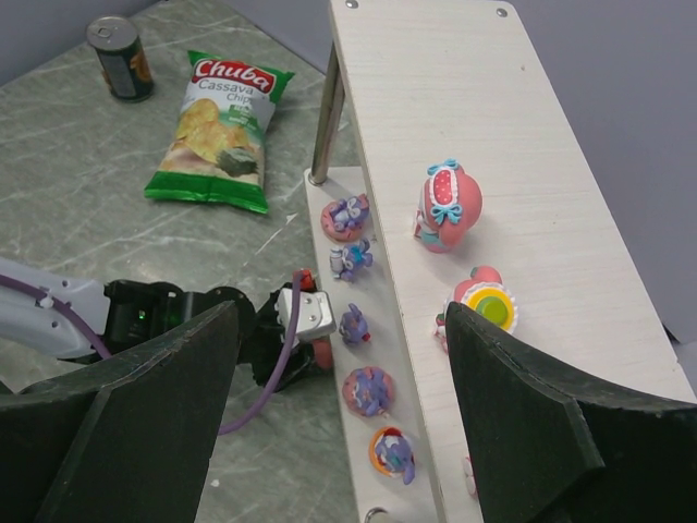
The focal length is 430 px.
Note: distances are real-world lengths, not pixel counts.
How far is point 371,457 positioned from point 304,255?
0.313 m

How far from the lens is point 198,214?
66.3 centimetres

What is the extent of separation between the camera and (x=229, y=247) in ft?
2.129

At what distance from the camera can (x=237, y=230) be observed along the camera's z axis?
663mm

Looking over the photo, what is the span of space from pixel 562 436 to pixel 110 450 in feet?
0.243

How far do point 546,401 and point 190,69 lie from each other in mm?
870

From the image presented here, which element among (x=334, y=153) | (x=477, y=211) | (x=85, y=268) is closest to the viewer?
(x=477, y=211)

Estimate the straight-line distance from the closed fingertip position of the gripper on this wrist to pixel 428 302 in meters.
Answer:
0.148

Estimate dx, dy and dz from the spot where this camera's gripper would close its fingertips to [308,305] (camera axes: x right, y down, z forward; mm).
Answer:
(-43, 29, 286)

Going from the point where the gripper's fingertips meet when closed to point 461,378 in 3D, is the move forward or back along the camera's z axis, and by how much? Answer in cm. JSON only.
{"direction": "back", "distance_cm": 2.4}

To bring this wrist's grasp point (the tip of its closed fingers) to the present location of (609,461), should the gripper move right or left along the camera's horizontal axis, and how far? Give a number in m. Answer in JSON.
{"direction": "right", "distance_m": 0.038}

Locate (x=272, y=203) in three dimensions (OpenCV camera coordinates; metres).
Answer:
(-0.136, -0.091, 0.695)

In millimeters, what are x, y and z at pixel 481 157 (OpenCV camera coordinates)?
(103, -83, 350)

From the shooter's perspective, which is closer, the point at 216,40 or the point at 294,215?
the point at 294,215

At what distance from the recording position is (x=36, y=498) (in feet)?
0.199

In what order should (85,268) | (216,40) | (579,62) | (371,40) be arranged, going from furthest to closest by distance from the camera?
(216,40) → (85,268) → (579,62) → (371,40)

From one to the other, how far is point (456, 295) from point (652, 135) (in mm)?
476

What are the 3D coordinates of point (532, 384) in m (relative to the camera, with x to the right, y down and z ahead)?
(0.032, 0.023, 0.078)

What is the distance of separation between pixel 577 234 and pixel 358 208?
1.010ft

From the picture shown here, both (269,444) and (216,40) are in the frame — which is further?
(216,40)

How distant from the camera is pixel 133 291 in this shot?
1.307ft

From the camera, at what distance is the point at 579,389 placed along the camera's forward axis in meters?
0.074

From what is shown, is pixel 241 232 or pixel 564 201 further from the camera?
pixel 241 232

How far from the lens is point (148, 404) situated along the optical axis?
0.086 meters

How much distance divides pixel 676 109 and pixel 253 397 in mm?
636

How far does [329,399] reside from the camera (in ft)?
1.914

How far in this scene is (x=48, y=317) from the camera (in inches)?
12.83
